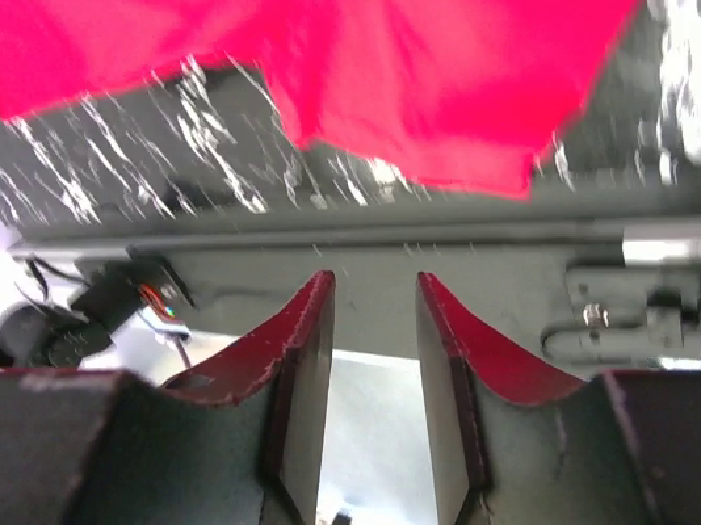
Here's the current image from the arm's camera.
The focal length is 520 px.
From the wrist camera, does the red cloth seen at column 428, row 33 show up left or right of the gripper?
Right.
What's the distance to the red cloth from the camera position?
Approx. 258 millimetres.
